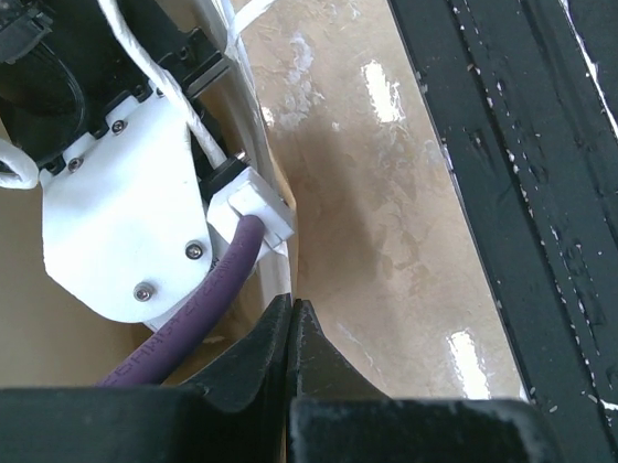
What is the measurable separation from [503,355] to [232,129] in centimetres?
24.3

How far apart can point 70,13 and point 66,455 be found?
0.143 meters

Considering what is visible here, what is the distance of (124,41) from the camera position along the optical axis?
0.137 meters

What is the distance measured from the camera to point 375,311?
1.115ft

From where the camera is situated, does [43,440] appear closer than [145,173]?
Yes

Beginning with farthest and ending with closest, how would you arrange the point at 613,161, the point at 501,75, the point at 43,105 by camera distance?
the point at 501,75 > the point at 613,161 > the point at 43,105

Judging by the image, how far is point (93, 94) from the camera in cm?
15.0

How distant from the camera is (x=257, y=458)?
0.053 m

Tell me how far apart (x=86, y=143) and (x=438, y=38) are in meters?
0.260

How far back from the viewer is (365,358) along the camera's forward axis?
0.344 meters

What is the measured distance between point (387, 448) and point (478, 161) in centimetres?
30.1

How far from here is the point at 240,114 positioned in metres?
0.179

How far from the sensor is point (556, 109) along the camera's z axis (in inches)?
10.80

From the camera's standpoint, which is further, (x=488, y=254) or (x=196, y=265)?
(x=488, y=254)

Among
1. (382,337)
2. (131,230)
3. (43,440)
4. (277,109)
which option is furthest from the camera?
(277,109)

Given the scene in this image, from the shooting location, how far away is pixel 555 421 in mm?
282

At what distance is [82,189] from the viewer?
13.8 cm

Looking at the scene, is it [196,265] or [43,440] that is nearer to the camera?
[43,440]

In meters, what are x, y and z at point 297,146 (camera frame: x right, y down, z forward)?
(-0.010, -0.073, 0.369)

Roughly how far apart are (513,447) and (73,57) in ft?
0.521

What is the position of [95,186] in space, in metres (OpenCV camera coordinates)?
(-0.067, -0.014, 0.136)

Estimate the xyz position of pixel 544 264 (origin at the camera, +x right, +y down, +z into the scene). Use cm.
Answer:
(15.8, 2.2, 28.3)

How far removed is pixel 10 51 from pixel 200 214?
0.242 feet
